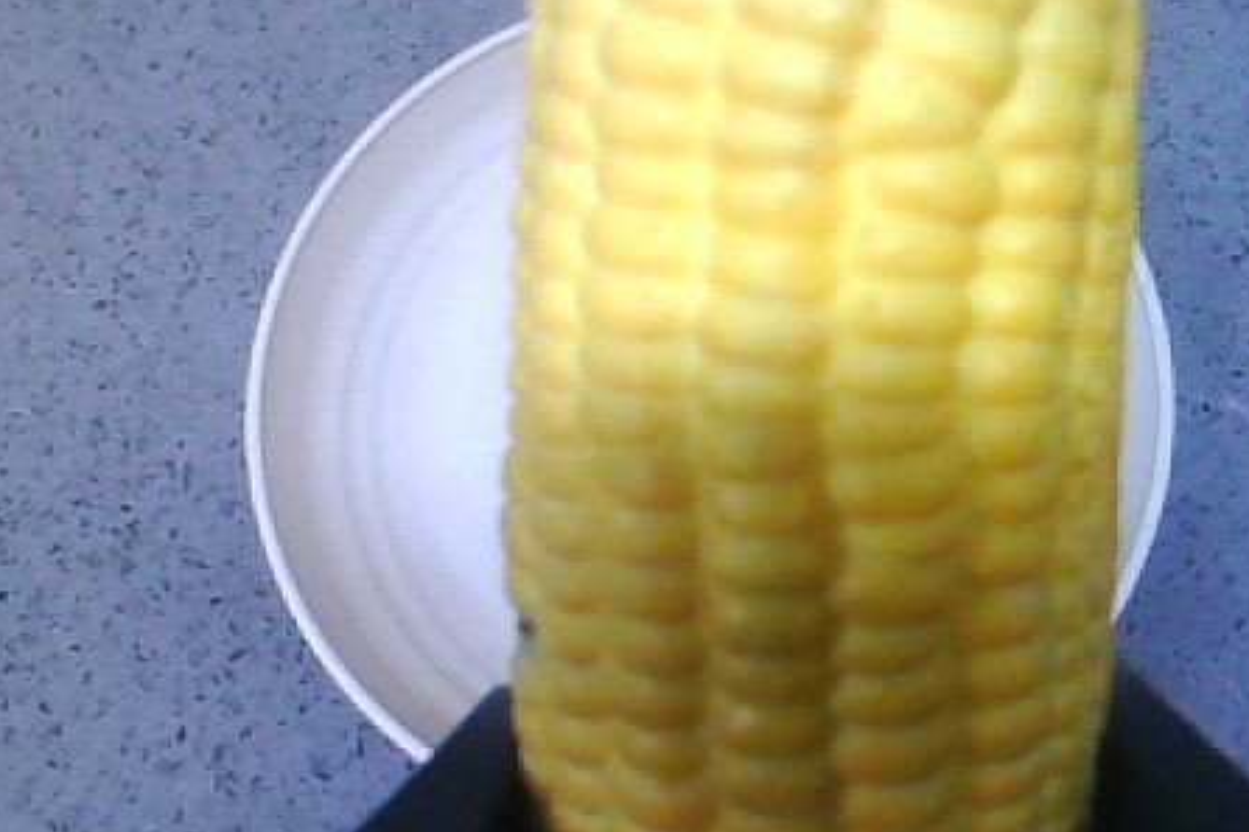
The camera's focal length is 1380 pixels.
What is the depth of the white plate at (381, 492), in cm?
30.0
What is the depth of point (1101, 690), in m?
0.101
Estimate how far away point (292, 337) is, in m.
0.293
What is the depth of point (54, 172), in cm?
33.0
